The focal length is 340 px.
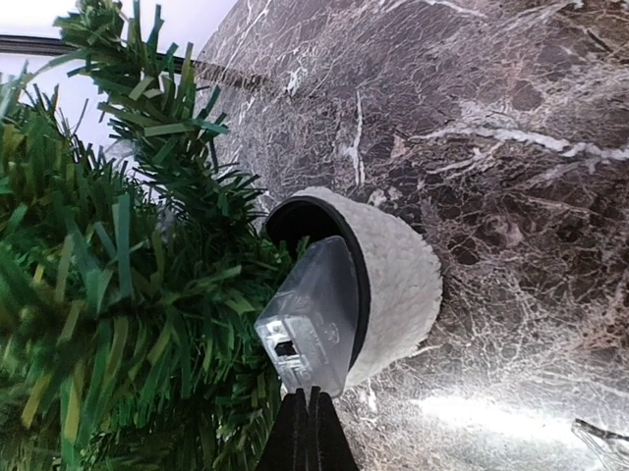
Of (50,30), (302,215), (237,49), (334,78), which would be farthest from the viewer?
(50,30)

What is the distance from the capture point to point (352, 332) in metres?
0.122

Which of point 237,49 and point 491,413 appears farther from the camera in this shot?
point 237,49

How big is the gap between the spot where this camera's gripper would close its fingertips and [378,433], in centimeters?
14.1

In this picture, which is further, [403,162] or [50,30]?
[50,30]

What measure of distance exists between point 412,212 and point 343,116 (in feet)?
0.319

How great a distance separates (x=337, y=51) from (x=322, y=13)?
0.189ft

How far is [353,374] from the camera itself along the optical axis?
0.133 m

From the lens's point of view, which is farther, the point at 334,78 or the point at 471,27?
the point at 334,78

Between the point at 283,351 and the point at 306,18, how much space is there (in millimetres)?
312

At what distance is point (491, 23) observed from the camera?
0.455ft

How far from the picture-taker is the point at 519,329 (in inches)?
5.21

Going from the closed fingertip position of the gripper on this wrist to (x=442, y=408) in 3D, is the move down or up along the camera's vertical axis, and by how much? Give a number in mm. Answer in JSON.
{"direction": "down", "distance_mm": 45}

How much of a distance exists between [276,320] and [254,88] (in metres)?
0.341

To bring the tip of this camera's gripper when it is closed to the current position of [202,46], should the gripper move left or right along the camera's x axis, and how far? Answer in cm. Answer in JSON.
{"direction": "left", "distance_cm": 21.7}

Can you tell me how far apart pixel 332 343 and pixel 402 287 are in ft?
0.174

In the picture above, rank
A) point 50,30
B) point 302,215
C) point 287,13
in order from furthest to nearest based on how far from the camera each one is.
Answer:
1. point 50,30
2. point 287,13
3. point 302,215

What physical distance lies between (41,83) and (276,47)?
0.550 meters

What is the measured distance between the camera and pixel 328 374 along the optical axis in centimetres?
9.6

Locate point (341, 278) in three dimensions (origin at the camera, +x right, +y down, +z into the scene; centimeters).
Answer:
(1.4, 1.6, 12.9)

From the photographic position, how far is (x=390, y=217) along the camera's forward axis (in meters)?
0.171

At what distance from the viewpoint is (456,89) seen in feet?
0.531

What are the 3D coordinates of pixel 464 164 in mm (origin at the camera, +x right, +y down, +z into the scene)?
(83, -38, 161)

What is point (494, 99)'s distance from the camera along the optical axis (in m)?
0.143

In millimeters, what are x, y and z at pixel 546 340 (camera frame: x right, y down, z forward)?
(109, 47, 120)

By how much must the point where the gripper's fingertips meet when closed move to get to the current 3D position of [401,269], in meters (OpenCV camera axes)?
(0.042, -0.037, 0.050)

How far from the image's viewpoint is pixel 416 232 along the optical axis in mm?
186
